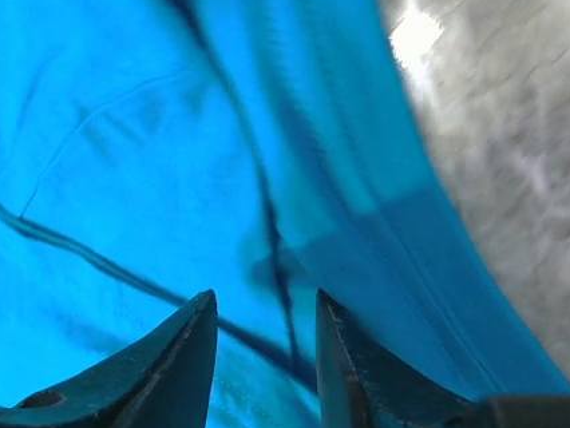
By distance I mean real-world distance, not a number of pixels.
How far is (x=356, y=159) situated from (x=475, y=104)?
0.03 meters

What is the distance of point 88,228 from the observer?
19.3 cm

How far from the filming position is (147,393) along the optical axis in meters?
0.08

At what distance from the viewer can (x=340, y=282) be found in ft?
0.46

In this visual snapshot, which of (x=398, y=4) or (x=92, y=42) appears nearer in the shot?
(x=398, y=4)

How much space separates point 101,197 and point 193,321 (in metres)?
0.08

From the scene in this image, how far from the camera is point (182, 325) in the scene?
0.373 ft

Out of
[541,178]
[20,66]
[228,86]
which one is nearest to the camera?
[541,178]

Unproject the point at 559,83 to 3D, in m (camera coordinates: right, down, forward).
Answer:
(0.051, -0.024, 0.098)

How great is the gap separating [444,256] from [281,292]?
0.05 metres

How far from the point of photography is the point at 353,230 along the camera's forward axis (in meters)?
0.13

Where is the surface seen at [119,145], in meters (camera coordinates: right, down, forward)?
(-0.051, -0.021, 0.162)

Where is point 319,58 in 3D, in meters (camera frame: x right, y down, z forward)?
(0.008, -0.035, 0.120)

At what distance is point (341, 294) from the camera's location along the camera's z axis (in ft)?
0.47

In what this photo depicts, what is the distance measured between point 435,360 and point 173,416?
0.07 meters

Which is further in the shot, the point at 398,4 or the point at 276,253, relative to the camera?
the point at 276,253

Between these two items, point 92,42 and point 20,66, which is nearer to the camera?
point 92,42

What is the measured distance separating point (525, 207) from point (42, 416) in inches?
3.81

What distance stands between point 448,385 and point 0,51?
0.575 ft

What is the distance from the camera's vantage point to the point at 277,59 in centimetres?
12.4

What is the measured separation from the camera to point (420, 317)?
0.436 feet

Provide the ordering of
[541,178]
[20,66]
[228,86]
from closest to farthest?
[541,178], [228,86], [20,66]

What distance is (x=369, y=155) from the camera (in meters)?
0.12
